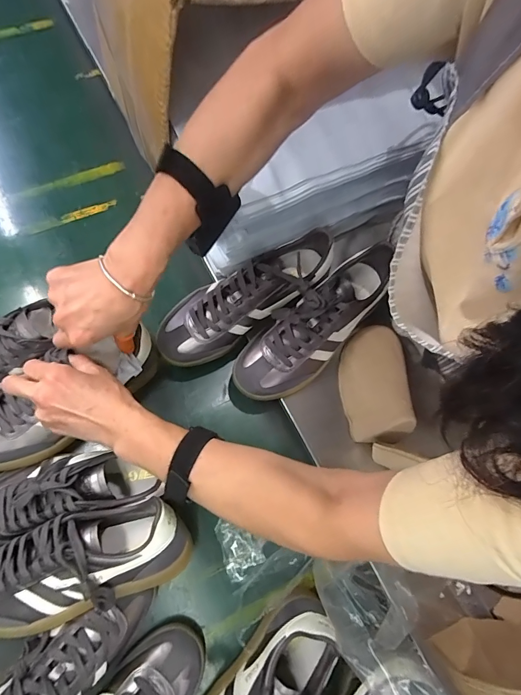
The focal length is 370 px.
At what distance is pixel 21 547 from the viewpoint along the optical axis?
0.36 meters

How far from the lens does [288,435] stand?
506 mm

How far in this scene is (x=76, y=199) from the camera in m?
0.61

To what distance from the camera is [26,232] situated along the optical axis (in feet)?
1.88

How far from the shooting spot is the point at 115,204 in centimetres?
61.5

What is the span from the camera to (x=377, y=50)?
0.820 feet

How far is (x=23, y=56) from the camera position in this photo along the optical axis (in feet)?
2.26

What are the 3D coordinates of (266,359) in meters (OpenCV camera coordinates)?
(0.006, 0.019, 0.476)

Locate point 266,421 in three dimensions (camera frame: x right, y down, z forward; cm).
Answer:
(0.7, 10.6, 51.5)

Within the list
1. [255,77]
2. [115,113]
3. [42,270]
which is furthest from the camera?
[115,113]

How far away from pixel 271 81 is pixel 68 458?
16.63 inches

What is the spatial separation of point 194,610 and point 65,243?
0.56 meters

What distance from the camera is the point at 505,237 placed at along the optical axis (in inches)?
8.11

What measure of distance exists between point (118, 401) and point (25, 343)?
0.16 m

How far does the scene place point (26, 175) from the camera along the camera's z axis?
60.7 cm

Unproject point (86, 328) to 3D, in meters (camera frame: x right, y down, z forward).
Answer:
(-0.168, -0.016, 0.354)

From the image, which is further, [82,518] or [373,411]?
[373,411]

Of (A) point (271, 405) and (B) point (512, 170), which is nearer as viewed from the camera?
(B) point (512, 170)

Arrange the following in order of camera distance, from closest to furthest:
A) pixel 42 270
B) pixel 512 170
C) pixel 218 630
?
pixel 512 170
pixel 218 630
pixel 42 270

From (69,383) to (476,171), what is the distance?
0.34 meters

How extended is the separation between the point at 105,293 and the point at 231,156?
16.4cm

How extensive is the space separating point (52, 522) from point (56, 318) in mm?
212

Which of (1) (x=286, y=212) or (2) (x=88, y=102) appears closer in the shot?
(1) (x=286, y=212)
